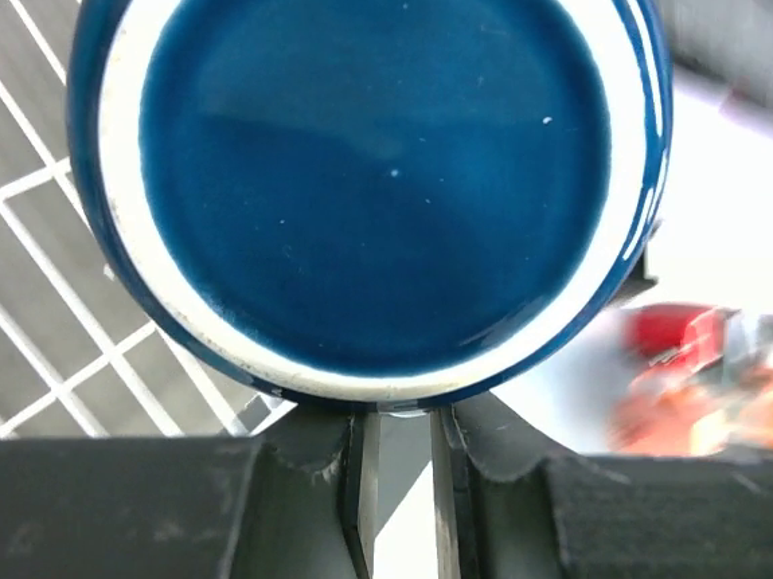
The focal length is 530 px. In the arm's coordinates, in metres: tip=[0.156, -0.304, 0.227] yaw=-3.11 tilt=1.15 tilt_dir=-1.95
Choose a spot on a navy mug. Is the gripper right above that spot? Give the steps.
Navy mug: at (370, 159)
Where the gripper would land: (165, 345)
Offset right in the image ≈ -0.050 m (measured parallel to the ground, though from here the point appears right of the landing spot)
Offset up in the image ≈ 0.031 m
Image right, in the arm's axes = (cos(yaw), sin(yaw)) = (cos(-3.11), sin(-3.11)) = (-1.000, -0.032)
Image up, in the arm's axes = (-sin(yaw), cos(yaw)) = (0.032, -1.000)
Move = offset right × image right + offset up × image up = -0.050 × (-1.000, -0.032) + 0.031 × (0.032, -1.000) = (0.051, -0.029) m
New position = tip + move = (0.156, -0.304) + (0.051, -0.029) = (0.207, -0.333) m
Distance to move = √(0.051² + (-0.029)²) = 0.059 m
Lined up (within 0.02 m)? 0.059 ≥ 0.02, so no
